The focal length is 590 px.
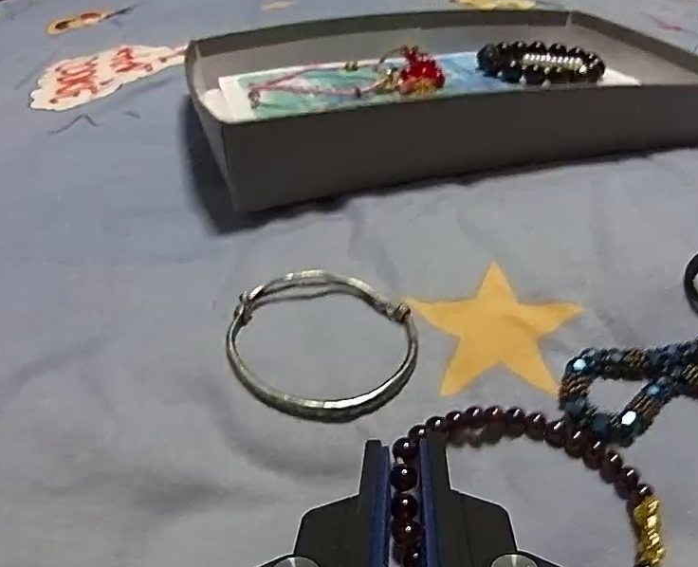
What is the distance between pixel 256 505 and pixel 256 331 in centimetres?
5.3

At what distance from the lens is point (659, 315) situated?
16.3 centimetres

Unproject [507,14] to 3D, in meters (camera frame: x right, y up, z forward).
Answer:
(0.115, 0.204, 0.396)

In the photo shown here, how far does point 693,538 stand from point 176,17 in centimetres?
64.1

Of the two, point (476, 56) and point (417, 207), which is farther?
point (476, 56)

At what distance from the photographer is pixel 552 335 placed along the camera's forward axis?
16.0 cm

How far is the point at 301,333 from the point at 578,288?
86mm

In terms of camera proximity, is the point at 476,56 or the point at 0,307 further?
the point at 476,56

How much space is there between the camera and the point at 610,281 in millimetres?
174

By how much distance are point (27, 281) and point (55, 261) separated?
0.015m

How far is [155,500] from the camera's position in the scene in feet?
0.388

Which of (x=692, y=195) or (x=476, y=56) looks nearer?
(x=692, y=195)

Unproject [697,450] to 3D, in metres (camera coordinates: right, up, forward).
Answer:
(0.092, -0.044, 0.131)

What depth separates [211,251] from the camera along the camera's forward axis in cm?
19.9

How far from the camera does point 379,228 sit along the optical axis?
0.661ft

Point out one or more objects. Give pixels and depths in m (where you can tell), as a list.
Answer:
- purple bead bracelet (532,428)
- yellow star (491,327): 0.162 m

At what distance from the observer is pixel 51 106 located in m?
0.343

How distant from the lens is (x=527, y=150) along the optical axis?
0.236 meters
